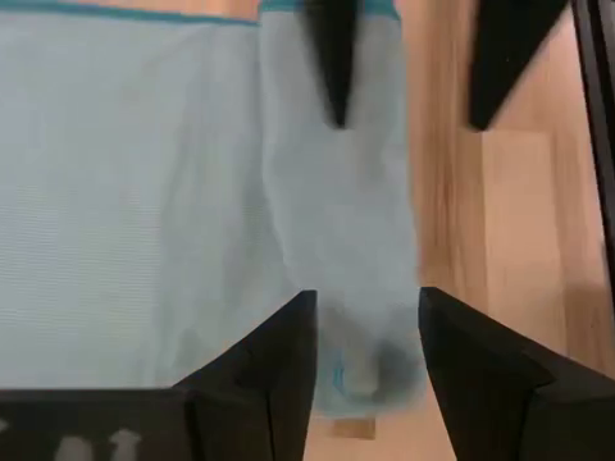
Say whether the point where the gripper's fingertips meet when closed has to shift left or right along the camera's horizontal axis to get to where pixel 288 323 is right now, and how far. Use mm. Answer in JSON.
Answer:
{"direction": "left", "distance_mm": 19}

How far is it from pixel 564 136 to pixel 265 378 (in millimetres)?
197

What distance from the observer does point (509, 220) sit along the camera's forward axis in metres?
0.177

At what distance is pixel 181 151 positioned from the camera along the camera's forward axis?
18.3cm

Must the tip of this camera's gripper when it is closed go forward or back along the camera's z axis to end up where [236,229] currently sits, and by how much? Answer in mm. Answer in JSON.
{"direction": "forward", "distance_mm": 63}

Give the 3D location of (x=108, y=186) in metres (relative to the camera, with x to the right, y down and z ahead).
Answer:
(-0.083, -0.018, 0.176)

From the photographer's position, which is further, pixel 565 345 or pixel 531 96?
pixel 531 96

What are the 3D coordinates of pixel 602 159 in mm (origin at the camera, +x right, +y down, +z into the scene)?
(141, -34, 190)

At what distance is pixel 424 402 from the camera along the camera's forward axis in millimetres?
151

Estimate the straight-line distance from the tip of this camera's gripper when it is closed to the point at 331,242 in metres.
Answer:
0.058

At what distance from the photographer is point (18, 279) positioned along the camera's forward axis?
0.532 feet

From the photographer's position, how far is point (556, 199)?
182mm

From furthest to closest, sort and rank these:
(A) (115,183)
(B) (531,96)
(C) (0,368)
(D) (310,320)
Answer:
(B) (531,96) → (A) (115,183) → (C) (0,368) → (D) (310,320)

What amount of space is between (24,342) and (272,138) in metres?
0.120

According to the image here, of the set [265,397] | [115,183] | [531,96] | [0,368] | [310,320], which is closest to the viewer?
[265,397]

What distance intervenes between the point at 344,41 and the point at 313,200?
0.229 feet

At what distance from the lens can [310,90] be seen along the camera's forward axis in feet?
0.588

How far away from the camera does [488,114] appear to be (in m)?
0.136

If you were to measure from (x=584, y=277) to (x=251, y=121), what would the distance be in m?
0.160

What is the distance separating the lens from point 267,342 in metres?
0.074

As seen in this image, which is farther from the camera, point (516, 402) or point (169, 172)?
point (169, 172)

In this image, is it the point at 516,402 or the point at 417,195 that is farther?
the point at 417,195

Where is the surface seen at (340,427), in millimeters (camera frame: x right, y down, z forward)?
(12, 71, 148)

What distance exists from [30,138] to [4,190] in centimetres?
2.5

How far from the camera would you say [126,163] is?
0.180 metres

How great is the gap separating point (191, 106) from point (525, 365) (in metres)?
0.173

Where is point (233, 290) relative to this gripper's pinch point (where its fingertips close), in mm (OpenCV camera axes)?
(-44, 3, 55)
